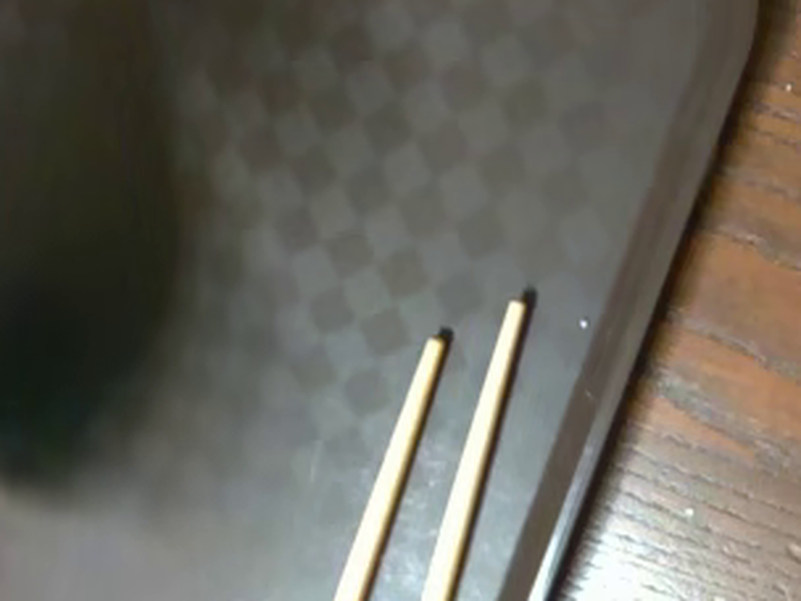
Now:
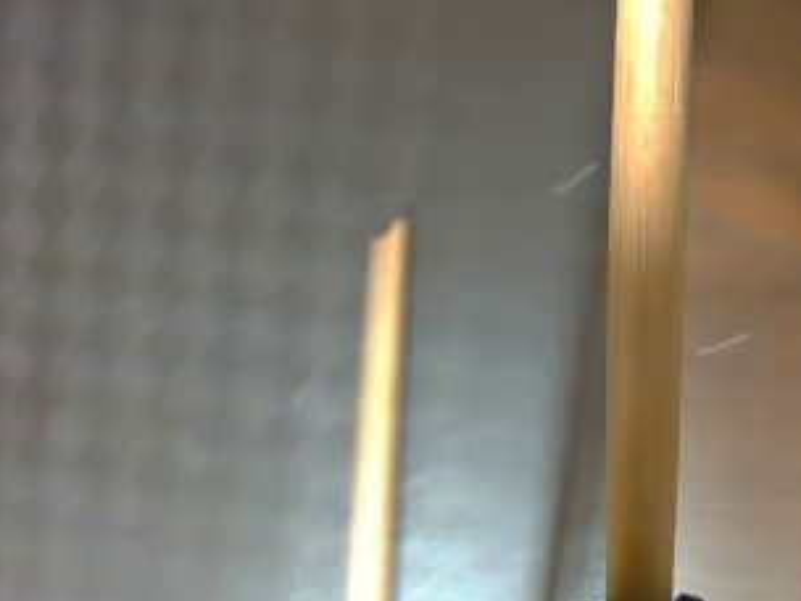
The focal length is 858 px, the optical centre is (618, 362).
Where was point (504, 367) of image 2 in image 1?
[494, 478]
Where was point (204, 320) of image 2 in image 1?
[240, 364]
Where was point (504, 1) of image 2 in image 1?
[568, 137]
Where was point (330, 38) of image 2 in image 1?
[403, 136]
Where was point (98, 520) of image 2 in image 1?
[116, 515]
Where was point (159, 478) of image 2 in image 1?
[174, 493]
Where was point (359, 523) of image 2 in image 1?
[335, 583]
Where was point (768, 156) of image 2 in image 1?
[787, 344]
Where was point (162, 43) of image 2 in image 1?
[257, 107]
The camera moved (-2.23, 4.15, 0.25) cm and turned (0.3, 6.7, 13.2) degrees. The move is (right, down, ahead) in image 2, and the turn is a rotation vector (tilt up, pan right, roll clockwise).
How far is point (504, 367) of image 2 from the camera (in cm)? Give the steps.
In image 1: (494, 478)
Lens distortion: small
Without the rotation = (494, 478) rotated by (-0.3, -6.7, -13.2) degrees = (421, 523)
Disparity in y = 523 - 367 = 156 px
Pixels from centre = 523 - 362 = 161 px
Depth = (focal length · move down - pixels from centre · move ahead) / disparity = (858 · 4.15 - 161 · 0.25) / 156 = (3560.7 - 40.25) / 156 = 3520.45 / 156 = 22.6 cm
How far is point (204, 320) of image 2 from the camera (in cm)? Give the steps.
In image 1: (240, 364)
Lens distortion: small
Without the rotation = (240, 364) rotated by (-0.3, -6.7, -13.2) degrees = (126, 472)
Disparity in y = 472 - 320 = 152 px
Pixels from centre = 472 - 362 = 110 px
Depth = (focal length · move down - pixels from centre · move ahead) / disparity = (858 · 4.15 - 110 · 0.25) / 152 = (3560.7 - 27.5) / 152 = 3533.2 / 152 = 23.2 cm
